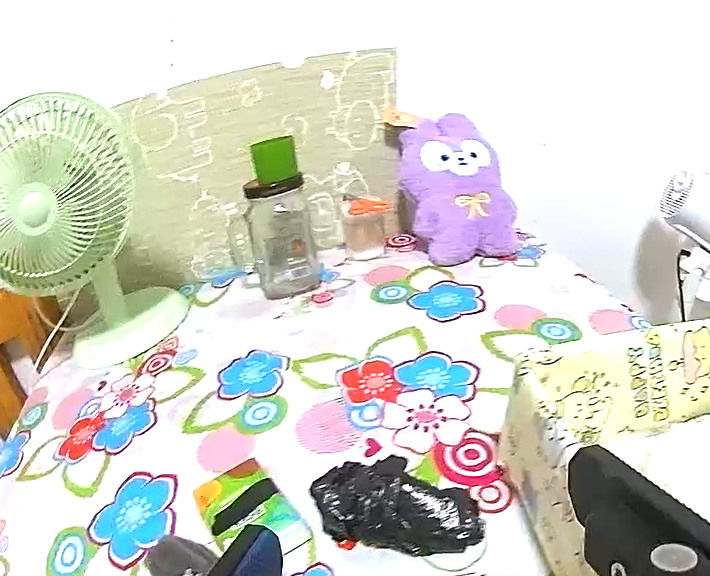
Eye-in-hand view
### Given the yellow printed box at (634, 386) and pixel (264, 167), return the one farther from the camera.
pixel (264, 167)

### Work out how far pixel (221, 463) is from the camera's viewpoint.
35.8 cm

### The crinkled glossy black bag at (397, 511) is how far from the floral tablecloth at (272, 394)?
19.8 cm

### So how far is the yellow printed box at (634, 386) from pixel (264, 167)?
44.5 cm

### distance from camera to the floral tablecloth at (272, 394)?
42.7 cm

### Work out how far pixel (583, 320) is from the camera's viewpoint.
45.8 cm

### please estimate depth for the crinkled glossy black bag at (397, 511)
25.8 cm

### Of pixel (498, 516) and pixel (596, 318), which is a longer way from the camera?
pixel (596, 318)

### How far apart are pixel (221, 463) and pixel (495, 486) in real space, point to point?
20.8 cm

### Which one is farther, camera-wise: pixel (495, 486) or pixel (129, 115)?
pixel (129, 115)

